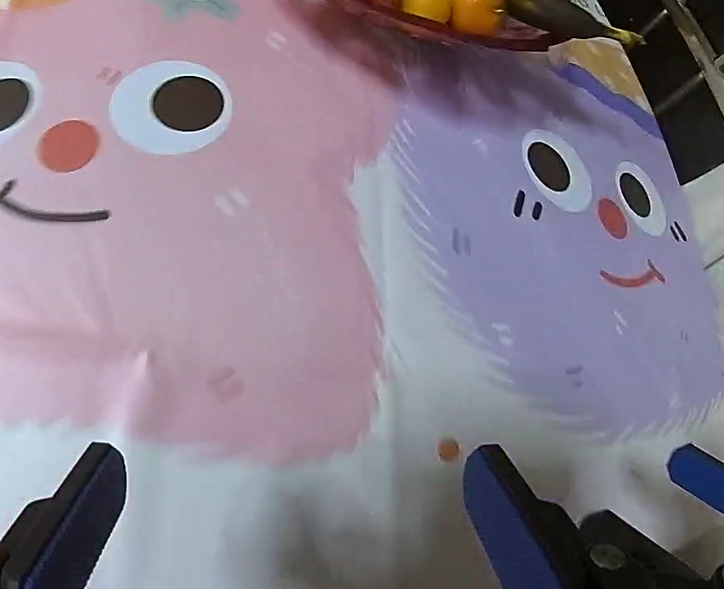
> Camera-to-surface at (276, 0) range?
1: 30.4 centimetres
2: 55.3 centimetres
1
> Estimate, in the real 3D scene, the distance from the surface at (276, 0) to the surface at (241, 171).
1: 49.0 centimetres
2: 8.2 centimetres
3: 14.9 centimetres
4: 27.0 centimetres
3
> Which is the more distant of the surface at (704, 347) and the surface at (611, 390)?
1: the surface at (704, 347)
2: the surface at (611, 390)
1
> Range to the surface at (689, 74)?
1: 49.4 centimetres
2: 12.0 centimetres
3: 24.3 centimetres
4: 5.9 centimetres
1
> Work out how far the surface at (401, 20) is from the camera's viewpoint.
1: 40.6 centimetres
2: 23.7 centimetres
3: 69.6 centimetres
2
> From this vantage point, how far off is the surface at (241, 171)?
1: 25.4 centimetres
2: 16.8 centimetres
1
